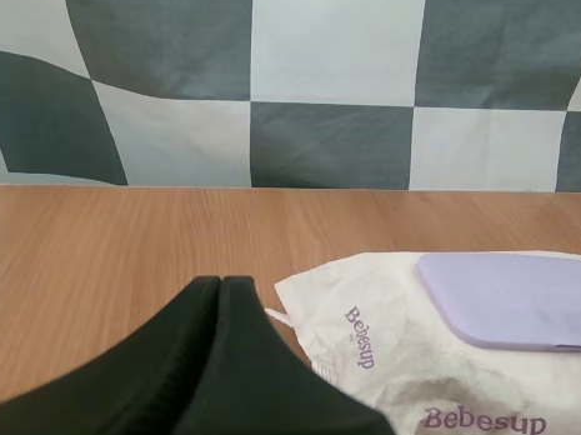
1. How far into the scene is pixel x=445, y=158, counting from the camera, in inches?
18.6 inches
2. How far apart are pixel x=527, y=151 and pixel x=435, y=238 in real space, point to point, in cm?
15.9 centimetres
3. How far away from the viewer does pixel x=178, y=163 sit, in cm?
45.9 centimetres
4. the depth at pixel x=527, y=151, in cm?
48.1 centimetres
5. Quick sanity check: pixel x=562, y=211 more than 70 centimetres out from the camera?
No
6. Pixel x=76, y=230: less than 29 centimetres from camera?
No
